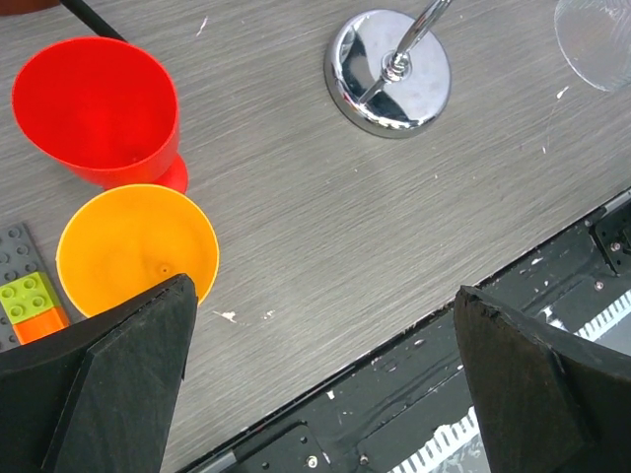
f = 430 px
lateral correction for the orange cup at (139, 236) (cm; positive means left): +13.4
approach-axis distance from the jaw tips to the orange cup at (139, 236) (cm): 11.1
